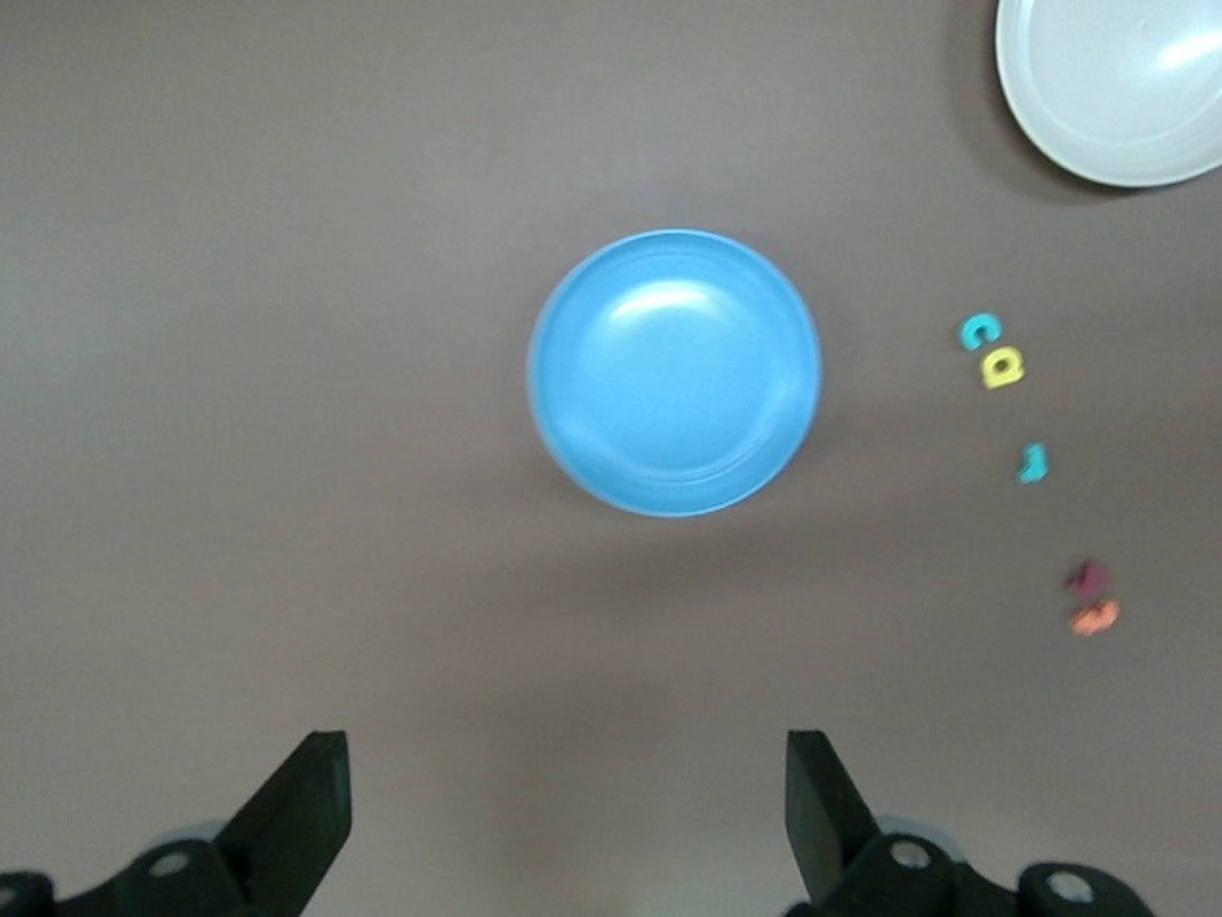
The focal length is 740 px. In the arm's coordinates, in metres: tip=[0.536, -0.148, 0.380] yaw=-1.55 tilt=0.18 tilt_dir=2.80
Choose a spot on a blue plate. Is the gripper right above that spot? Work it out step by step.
Blue plate: at (673, 371)
Going straight down, the gripper lands at: (636, 416)
Error right in the picture ~ 0.027 m
Error up in the picture ~ 0.030 m
Picture right, in the arm's axes = (cos(yaw), sin(yaw)) = (cos(-1.55), sin(-1.55)) = (0.021, -1.000)
Picture up, in the arm's axes = (-sin(yaw), cos(yaw)) = (1.000, 0.021)
Move = error right * picture right + error up * picture up = 0.027 * (0.021, -1.000) + 0.030 * (1.000, 0.021) = (0.031, -0.026) m
New position = tip + move = (0.536, -0.148) + (0.031, -0.026) = (0.567, -0.174) m
Length of the move = sqrt(0.031**2 + (-0.026)**2) = 0.040 m
Lined up (within 0.02 m)? 0.040 >= 0.02, so no
